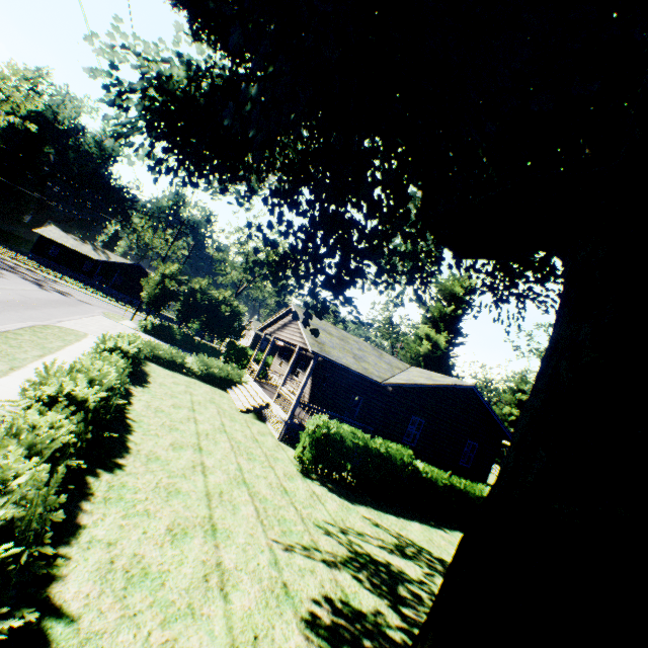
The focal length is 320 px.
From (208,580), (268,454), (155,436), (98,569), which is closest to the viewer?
(98,569)

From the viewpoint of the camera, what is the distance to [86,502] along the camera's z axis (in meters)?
5.98

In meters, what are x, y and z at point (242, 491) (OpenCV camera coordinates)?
(-2.26, 4.65, 8.98)

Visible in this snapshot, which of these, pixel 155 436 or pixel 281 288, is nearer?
pixel 281 288

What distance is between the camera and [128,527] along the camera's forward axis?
5855mm

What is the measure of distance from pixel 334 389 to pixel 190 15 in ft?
64.9

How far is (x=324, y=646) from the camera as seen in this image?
5.23 meters

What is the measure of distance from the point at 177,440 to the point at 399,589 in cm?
743

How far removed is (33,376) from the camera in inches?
395

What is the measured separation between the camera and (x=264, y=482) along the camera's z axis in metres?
10.2

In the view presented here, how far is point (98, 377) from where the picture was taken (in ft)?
27.9

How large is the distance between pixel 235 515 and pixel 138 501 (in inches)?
86.6

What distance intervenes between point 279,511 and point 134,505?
3794 mm

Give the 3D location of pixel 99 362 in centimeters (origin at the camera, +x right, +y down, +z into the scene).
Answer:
(-652, 113, 941)

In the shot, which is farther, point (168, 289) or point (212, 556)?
point (168, 289)

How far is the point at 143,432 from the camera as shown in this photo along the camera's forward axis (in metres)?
9.80

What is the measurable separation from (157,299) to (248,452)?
24115 mm

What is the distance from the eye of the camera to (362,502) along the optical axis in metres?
12.3

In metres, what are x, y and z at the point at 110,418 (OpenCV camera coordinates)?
(-5.91, 2.63, 8.98)

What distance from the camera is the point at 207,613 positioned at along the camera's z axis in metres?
4.88

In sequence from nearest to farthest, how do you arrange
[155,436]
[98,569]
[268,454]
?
[98,569], [155,436], [268,454]

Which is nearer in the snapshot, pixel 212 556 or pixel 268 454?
pixel 212 556

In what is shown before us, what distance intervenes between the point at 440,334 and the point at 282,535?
3009 centimetres
